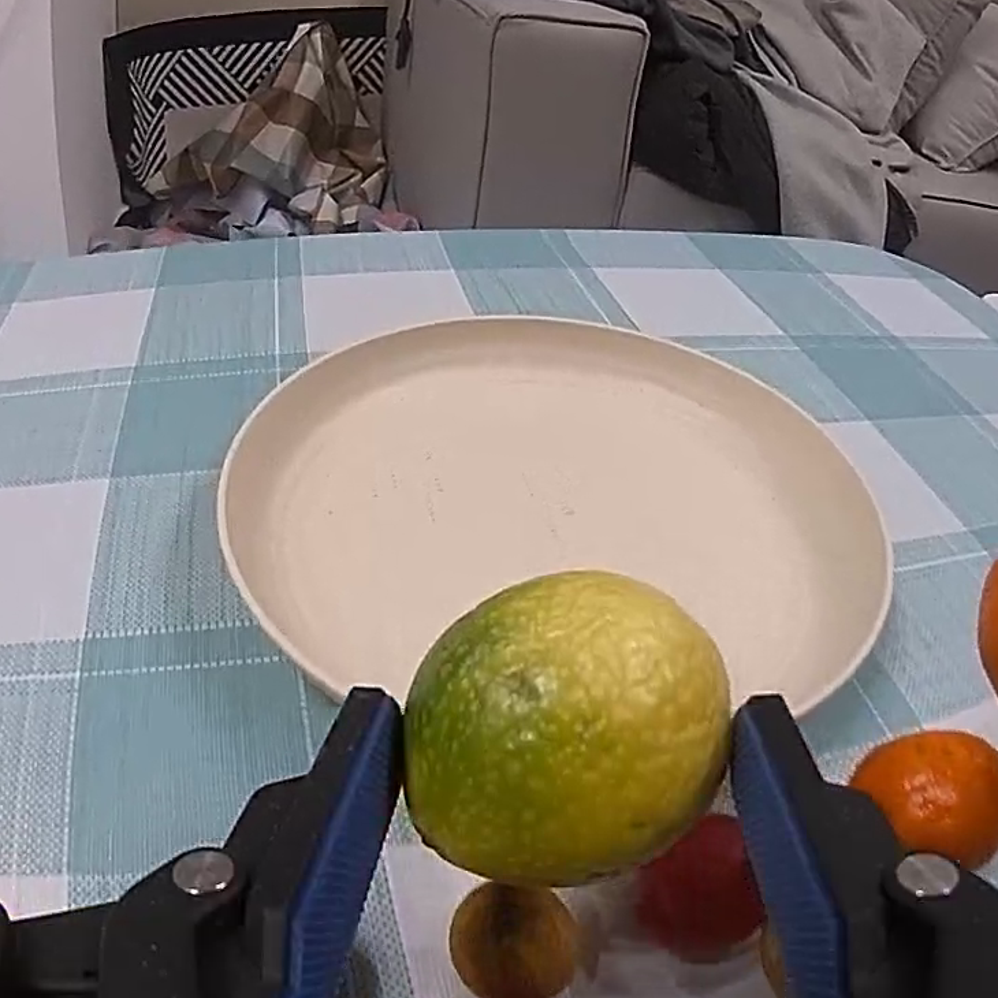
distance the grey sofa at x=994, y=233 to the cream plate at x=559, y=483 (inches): 48
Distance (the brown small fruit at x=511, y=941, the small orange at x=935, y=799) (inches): 4
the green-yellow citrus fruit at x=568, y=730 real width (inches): 2
